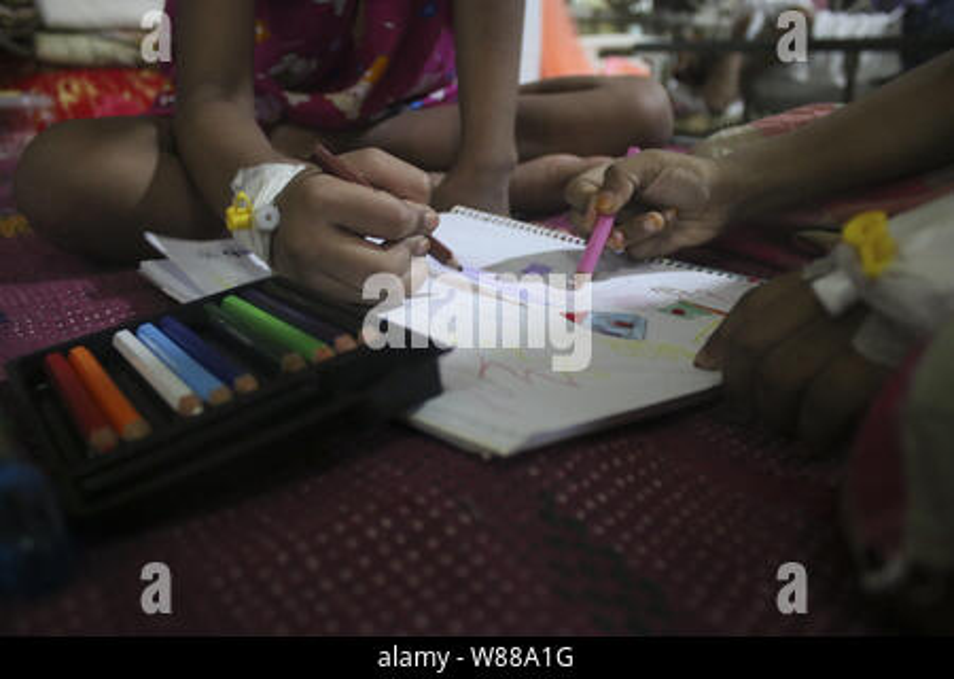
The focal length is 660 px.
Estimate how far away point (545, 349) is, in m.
0.35
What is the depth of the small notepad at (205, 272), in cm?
49.2
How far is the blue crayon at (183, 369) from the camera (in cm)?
30.4
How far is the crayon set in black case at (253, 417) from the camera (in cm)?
28.1
